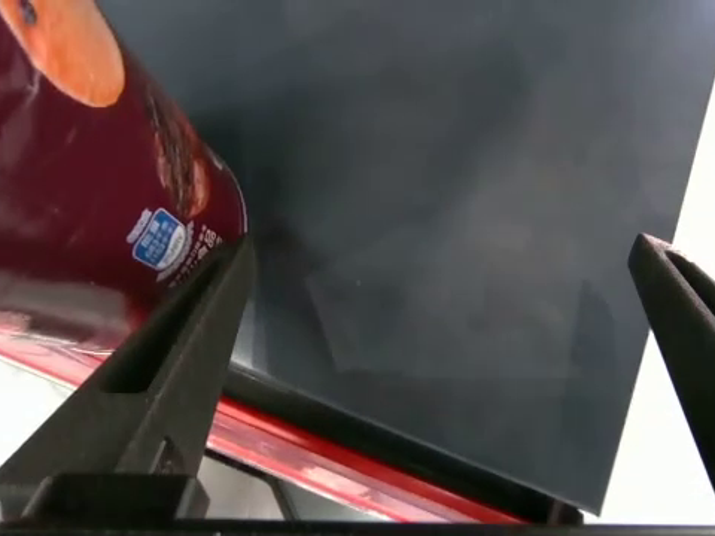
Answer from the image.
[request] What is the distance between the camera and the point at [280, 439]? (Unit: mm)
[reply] 139 millimetres
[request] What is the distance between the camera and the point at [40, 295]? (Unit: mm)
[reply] 92 millimetres
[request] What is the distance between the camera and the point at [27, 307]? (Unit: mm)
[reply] 93 millimetres
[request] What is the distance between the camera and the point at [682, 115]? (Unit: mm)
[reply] 152 millimetres
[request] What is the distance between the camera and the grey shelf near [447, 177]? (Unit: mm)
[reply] 152 millimetres
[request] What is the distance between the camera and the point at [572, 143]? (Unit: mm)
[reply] 152 millimetres
